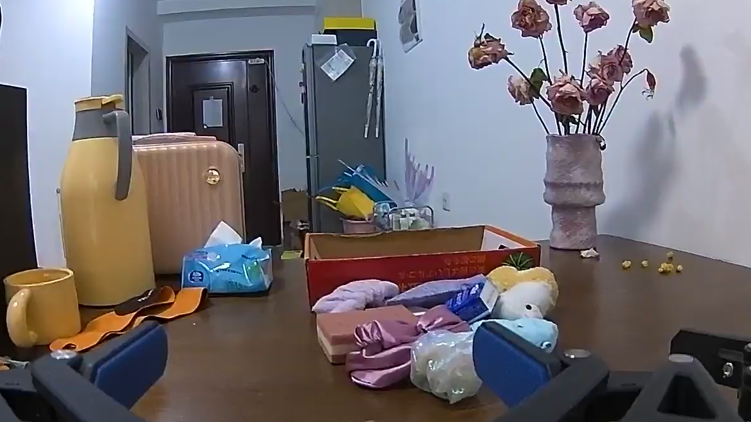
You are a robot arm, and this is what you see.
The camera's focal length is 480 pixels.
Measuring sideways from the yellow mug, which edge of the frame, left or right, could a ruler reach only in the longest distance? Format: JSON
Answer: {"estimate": "right"}
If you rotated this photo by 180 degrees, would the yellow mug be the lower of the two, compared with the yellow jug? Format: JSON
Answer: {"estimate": "no"}
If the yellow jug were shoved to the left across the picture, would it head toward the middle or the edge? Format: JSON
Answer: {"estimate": "the edge"}
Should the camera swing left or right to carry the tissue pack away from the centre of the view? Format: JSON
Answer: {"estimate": "right"}
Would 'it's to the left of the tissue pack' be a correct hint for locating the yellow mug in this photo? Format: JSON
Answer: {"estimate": "yes"}
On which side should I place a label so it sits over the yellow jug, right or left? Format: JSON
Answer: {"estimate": "left"}
